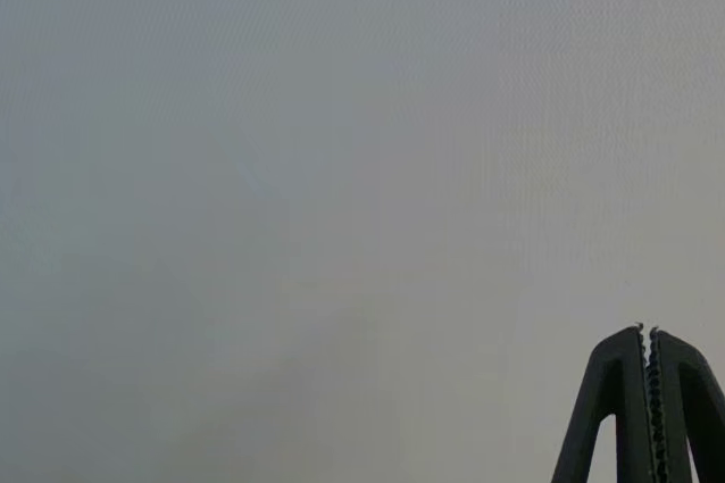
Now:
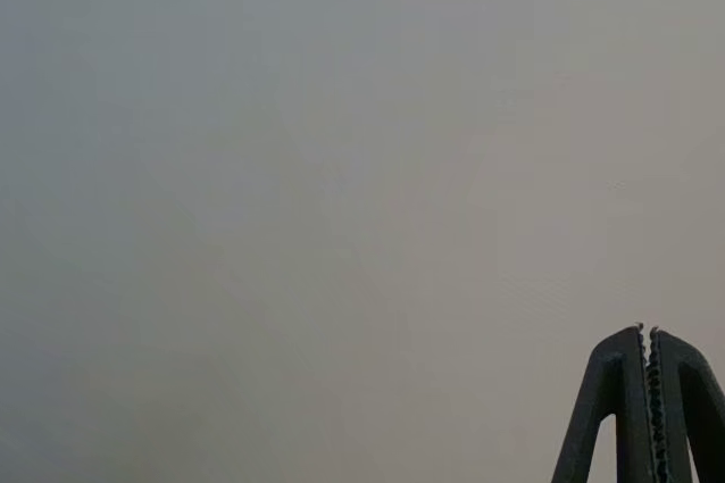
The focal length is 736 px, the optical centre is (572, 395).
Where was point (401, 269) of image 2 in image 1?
out of view
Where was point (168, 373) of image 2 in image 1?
out of view
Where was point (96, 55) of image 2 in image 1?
[183, 373]
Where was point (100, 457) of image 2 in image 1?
out of view
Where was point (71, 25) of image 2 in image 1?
[161, 350]
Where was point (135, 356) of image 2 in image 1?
out of view
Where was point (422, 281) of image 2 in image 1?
out of view
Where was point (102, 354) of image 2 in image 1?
out of view
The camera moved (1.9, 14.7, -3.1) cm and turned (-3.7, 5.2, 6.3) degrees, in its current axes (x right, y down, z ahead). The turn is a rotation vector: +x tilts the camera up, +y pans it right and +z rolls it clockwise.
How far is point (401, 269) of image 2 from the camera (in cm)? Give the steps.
Same point in image 1: out of view, so can't triangulate
Estimated depth ~ 43.9 cm
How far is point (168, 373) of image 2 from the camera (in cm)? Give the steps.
Same point in image 1: out of view, so can't triangulate
Estimated depth ~ 47.7 cm
